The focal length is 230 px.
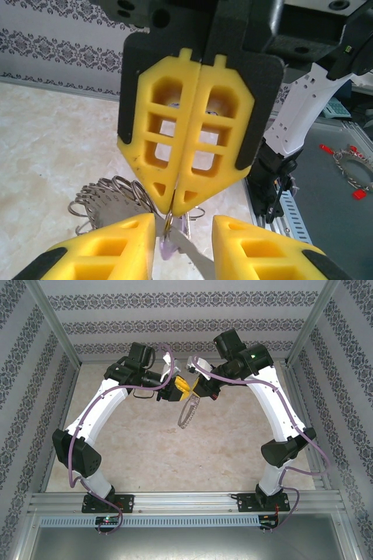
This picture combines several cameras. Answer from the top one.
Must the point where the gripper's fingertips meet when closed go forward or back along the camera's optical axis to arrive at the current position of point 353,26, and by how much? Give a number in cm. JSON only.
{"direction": "forward", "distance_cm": 17.1}

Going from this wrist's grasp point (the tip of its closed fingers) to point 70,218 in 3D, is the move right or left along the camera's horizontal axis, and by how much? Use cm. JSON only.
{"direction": "left", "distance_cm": 20.4}

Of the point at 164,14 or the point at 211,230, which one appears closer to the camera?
the point at 164,14

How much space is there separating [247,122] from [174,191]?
0.130 ft

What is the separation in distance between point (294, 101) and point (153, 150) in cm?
37.6

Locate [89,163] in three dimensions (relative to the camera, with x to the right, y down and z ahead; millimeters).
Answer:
(-203, 47, 499)

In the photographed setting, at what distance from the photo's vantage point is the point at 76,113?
1.946 feet

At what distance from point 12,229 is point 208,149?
437 millimetres

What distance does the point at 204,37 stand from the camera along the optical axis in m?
0.074

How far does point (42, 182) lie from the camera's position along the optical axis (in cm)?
44.3

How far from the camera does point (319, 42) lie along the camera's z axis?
9.1 centimetres

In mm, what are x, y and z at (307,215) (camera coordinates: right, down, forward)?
(296, 174, 539)

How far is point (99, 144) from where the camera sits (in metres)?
0.541

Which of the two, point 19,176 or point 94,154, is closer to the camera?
point 19,176

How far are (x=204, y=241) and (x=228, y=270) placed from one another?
1.324 feet

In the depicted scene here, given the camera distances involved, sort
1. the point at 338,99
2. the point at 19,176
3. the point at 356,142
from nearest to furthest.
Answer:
the point at 19,176 → the point at 356,142 → the point at 338,99

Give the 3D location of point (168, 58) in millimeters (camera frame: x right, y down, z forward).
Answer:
(-4, -27, 74)

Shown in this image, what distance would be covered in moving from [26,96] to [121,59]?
0.886 ft

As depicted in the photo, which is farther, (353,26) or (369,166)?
(369,166)

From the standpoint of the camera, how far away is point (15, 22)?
590 mm

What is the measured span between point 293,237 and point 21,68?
0.857 m

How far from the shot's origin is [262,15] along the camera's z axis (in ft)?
0.221

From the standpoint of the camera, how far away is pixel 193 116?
3.12 inches

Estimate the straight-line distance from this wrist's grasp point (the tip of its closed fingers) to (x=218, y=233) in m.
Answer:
0.018

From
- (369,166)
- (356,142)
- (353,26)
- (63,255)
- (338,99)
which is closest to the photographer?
(63,255)

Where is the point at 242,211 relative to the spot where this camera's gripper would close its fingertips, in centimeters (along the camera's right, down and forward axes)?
(13.2, 11.9, 41.2)

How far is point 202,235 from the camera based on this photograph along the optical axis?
445 mm
